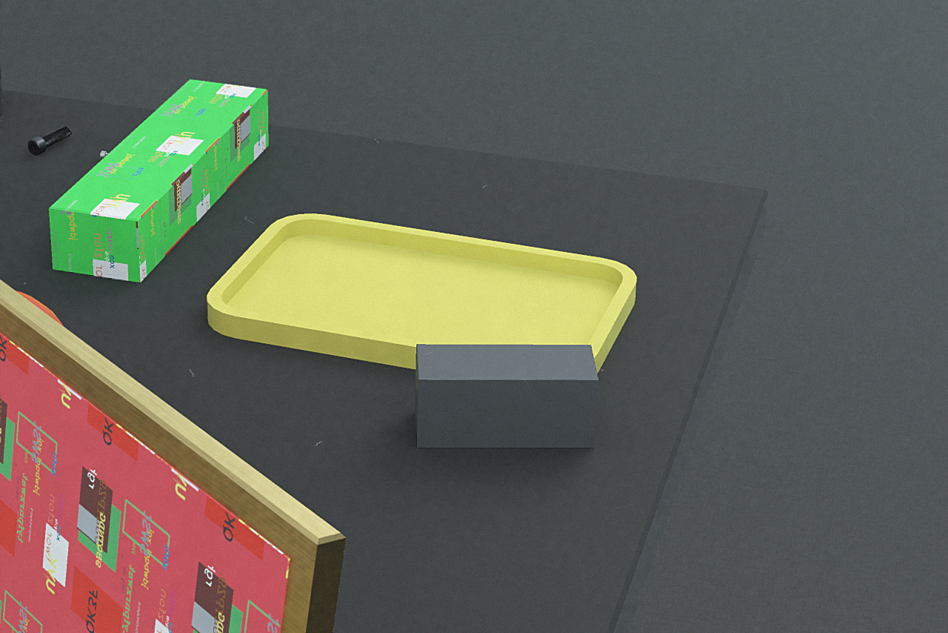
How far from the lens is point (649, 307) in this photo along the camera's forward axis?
105.6 cm

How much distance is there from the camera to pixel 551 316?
103.8cm

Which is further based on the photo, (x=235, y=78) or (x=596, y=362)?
(x=235, y=78)

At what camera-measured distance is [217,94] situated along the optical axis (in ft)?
3.92

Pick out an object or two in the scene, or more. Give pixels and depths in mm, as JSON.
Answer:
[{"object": "bolt", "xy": [47, 141], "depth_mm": 1202}, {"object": "box", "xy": [158, 181], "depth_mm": 1087}]

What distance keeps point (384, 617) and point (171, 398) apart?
0.627ft

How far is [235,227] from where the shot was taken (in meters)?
1.12

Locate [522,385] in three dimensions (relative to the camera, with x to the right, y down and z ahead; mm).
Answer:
(21, 29, 920)

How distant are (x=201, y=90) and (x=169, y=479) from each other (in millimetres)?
696

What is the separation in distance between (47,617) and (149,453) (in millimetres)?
79

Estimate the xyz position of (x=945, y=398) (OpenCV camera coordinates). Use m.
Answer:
(0.627, 0.109, 2.894)

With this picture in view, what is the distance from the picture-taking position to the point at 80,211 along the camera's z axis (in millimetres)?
1054

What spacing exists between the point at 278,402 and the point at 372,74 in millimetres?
2969

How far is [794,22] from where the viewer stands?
13.812ft

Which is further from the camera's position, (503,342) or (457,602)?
(503,342)

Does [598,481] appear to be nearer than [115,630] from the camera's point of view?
No

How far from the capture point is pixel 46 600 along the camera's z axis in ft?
1.92

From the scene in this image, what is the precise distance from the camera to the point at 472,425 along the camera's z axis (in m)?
0.93
